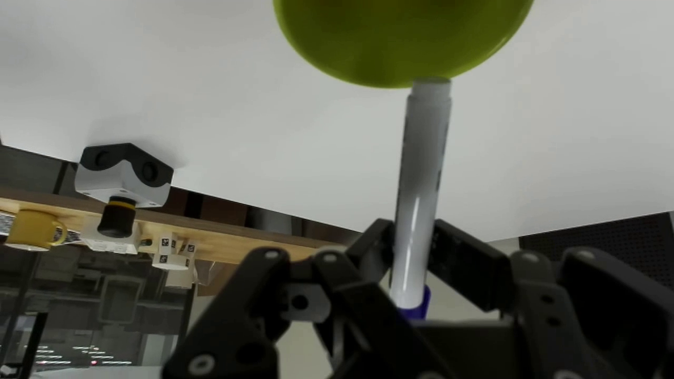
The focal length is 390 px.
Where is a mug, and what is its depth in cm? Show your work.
Position in the image: (33, 227)
Edges: (33, 250), (41, 212)
Span in pixels = sqrt((41 - 33)^2 + (250 - 212)^2) = 39 px
Real span: about 9.6 cm
Distance from the camera = focal length * real span / span in pixels = 390 * 9.6 / 39 = 96.0 cm
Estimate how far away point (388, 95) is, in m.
0.341
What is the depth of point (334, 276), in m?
0.113
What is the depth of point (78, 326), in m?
4.372
